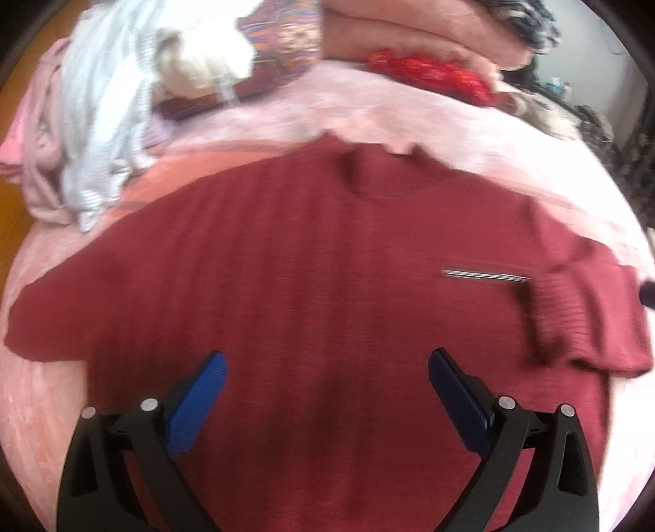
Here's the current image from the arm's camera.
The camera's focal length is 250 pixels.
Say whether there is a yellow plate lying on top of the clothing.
No, there is no plate on the clothing.

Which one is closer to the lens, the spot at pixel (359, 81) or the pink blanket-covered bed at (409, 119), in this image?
the pink blanket-covered bed at (409, 119)

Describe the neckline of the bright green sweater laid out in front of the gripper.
The sweater is dark red rather than green, and it has a high, mock-style neck.

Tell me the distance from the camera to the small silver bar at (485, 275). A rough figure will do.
roughly 16 centimetres

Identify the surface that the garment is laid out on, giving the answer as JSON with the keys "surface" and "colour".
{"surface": "bed", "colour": "pink and white"}

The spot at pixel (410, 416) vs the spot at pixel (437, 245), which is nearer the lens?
the spot at pixel (410, 416)

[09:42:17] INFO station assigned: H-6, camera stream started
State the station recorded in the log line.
Station H-6

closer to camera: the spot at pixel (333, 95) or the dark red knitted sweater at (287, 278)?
the dark red knitted sweater at (287, 278)

